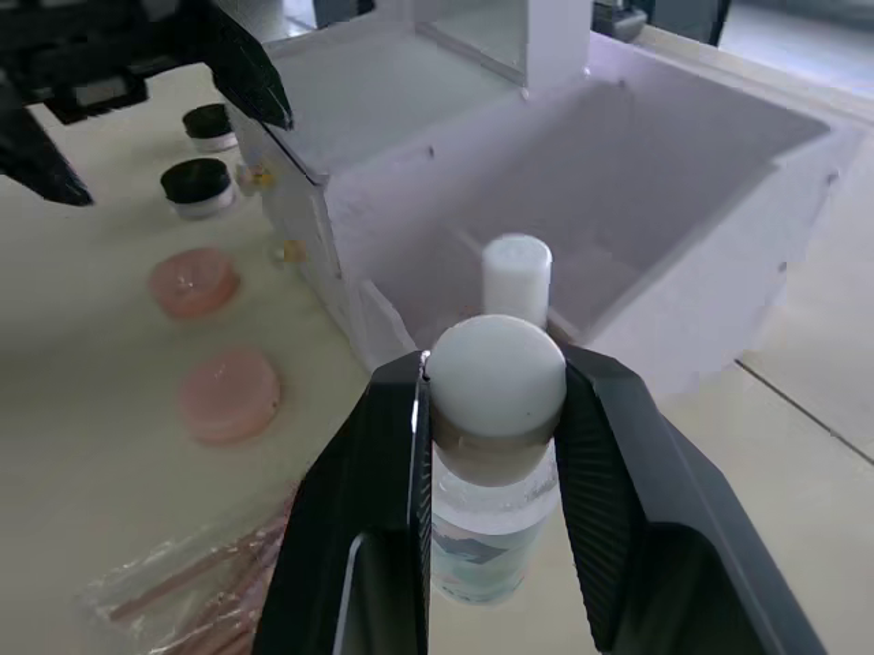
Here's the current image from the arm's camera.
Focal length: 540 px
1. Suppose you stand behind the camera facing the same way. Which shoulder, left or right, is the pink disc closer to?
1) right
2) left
2) left
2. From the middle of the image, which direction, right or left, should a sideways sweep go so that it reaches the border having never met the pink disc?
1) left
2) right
2) right
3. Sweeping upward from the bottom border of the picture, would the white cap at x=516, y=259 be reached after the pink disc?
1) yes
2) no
1) yes
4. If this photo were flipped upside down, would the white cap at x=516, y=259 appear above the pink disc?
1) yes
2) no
2) no
